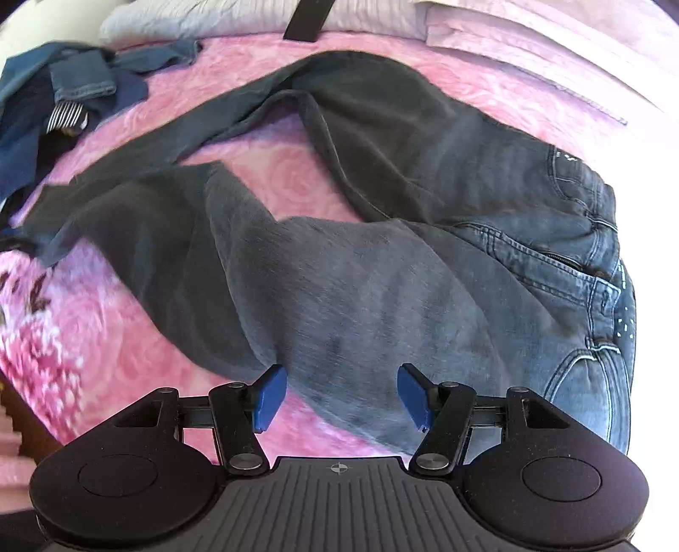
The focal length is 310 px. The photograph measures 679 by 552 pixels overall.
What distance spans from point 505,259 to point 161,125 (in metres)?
0.490

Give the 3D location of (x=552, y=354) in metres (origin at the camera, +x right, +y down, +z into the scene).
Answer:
(0.205, 0.052, 0.234)

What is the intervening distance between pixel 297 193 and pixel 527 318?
0.860 feet

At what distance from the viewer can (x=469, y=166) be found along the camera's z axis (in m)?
0.337

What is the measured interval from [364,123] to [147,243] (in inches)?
11.68

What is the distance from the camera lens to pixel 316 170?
0.333 metres

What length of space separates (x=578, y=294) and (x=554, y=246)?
0.062 metres

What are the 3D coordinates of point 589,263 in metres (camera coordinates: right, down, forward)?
(0.306, -0.042, 0.277)

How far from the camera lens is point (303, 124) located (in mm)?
353

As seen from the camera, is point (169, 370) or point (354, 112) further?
point (354, 112)

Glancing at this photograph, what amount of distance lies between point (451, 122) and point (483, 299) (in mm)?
261

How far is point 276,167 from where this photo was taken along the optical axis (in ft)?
1.109

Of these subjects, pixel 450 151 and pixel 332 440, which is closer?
pixel 332 440

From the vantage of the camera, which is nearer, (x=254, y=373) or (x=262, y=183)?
(x=254, y=373)

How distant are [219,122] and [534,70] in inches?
22.90

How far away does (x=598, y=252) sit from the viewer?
0.912 ft

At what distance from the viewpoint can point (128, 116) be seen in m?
0.389

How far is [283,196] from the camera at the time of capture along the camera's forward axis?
0.324 metres

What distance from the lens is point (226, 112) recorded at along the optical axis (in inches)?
14.00

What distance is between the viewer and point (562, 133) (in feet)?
1.244

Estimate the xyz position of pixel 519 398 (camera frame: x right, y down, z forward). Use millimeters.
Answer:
(56, 30, 78)
